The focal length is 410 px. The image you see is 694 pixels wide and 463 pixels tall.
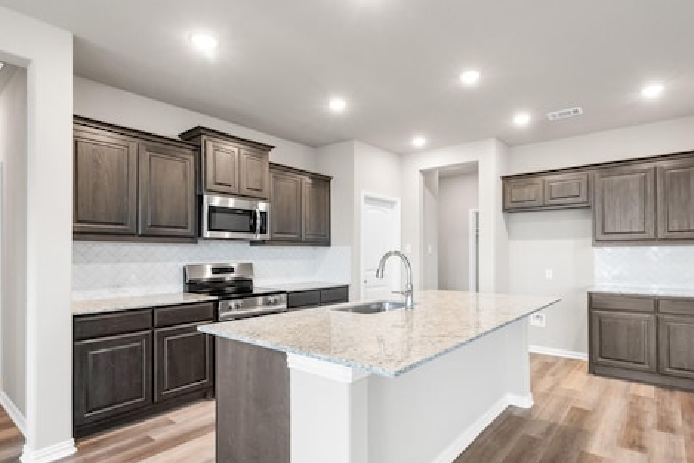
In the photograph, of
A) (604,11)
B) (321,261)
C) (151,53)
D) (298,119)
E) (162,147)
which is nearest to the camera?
(604,11)

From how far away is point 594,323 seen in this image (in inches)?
162

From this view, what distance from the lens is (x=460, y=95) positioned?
3.75 m

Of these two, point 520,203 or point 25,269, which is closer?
point 25,269

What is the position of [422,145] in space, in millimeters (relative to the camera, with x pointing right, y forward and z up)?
(1025, 5474, 1140)

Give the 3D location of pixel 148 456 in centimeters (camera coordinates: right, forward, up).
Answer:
(-124, 255, -142)

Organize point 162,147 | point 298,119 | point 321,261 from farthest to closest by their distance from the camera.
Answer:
point 321,261 → point 298,119 → point 162,147

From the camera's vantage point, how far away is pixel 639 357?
3.80 m

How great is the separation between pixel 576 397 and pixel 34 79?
4.69 metres

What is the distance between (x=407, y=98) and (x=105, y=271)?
310cm

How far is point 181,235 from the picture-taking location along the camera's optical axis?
147 inches

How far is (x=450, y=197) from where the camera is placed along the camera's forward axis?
23.4 ft

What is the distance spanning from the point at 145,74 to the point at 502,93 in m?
3.03

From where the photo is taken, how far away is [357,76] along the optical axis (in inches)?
134

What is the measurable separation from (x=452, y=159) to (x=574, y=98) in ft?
6.12

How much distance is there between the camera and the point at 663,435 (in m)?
2.69

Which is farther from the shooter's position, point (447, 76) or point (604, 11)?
point (447, 76)

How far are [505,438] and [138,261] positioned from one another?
340cm

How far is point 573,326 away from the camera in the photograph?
4.80 meters

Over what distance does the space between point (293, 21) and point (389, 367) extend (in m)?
2.26

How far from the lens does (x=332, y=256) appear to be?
5.32 metres

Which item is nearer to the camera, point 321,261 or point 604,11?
point 604,11

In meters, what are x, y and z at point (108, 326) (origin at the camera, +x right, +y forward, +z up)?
(-1.66, 2.90, -0.67)
